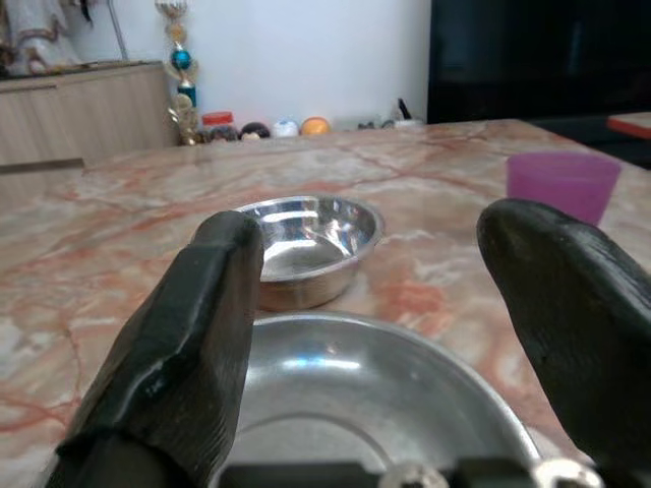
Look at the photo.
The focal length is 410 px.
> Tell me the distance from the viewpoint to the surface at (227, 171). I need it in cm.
65.7 centimetres.
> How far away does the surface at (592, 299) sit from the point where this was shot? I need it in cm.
6.3 centimetres.
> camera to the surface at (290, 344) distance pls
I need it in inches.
9.2 inches.
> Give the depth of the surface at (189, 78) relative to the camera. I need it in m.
1.309 metres.
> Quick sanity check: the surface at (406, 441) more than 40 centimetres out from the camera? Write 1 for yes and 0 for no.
0
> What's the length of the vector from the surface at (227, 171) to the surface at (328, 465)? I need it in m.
0.637 metres.
